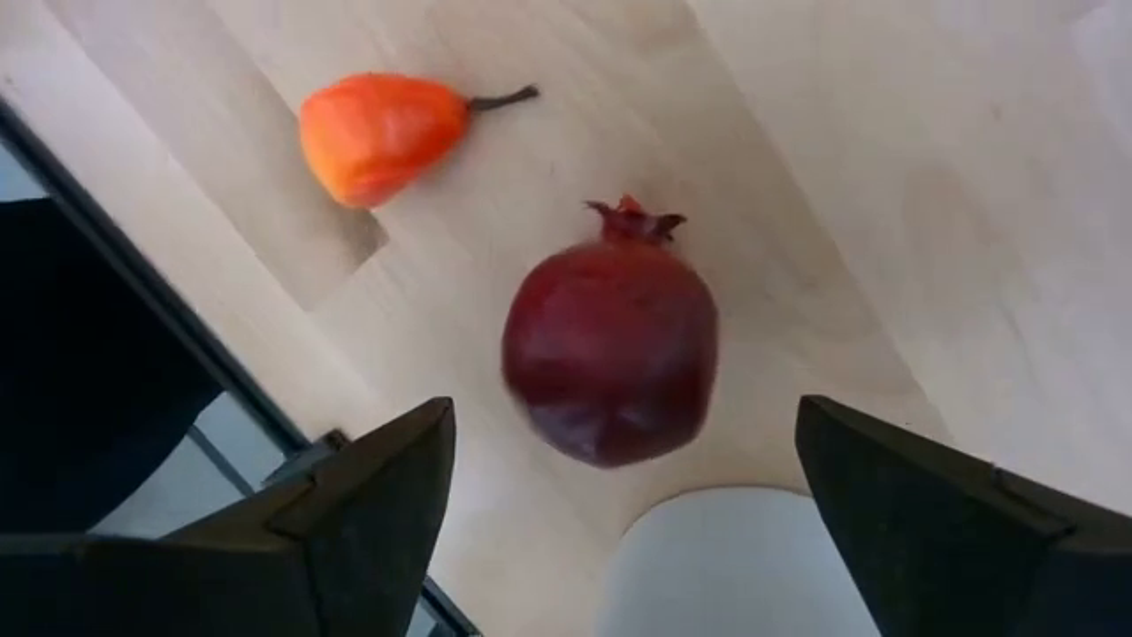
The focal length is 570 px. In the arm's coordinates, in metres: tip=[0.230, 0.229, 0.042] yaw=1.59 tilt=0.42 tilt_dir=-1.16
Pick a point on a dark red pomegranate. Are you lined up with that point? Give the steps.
Dark red pomegranate: at (609, 354)
Where the gripper would land: (623, 418)
Offset right in the picture ≈ -0.003 m
Offset up in the picture ≈ 0.017 m
Picture right, in the arm's axes = (cos(yaw), sin(yaw)) = (cos(1.59), sin(1.59)) = (-0.019, 1.000)
Picture up, in the arm's axes = (-sin(yaw), cos(yaw)) = (-1.000, -0.019)
Move = offset right × picture right + offset up × picture up = -0.003 × (-0.019, 1.000) + 0.017 × (-1.000, -0.019) = (-0.017, -0.003) m
New position = tip + move = (0.230, 0.229) + (-0.017, -0.003) = (0.213, 0.226) m
Distance to move = √((-0.017)² + (-0.003)²) = 0.017 m
Lined up (within 0.02 m)? 0.017 < 0.02, so yes
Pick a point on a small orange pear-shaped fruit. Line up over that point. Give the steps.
Small orange pear-shaped fruit: at (377, 135)
Where the gripper would land: (623, 418)
Offset right in the picture ≈ -0.058 m
Offset up in the picture ≈ 0.046 m
Picture right, in the arm's axes = (cos(yaw), sin(yaw)) = (cos(1.59), sin(1.59)) = (-0.019, 1.000)
Picture up, in the arm's axes = (-sin(yaw), cos(yaw)) = (-1.000, -0.019)
Move = offset right × picture right + offset up × picture up = -0.058 × (-0.019, 1.000) + 0.046 × (-1.000, -0.019) = (-0.045, -0.059) m
New position = tip + move = (0.230, 0.229) + (-0.045, -0.059) = (0.185, 0.170) m
Distance to move = √((-0.045)² + (-0.059)²) = 0.074 m
Lined up to begin with (within 0.02 m)? 0.074 ≥ 0.02, so no
